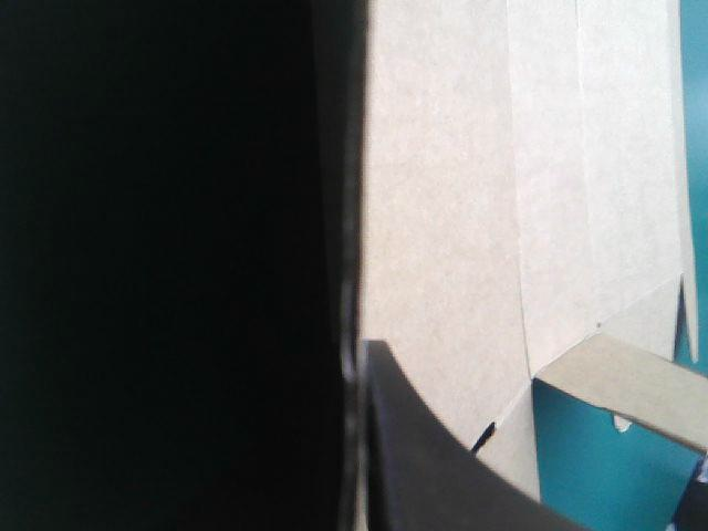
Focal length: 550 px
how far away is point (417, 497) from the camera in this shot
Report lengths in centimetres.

Around 6.4 centimetres.

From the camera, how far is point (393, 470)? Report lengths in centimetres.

7.1 centimetres or so.

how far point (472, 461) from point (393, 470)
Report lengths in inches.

~0.4 inches

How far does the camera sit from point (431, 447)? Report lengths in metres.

Approximately 0.076 metres.

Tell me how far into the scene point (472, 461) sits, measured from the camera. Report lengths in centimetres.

Roughly 7.3 centimetres.

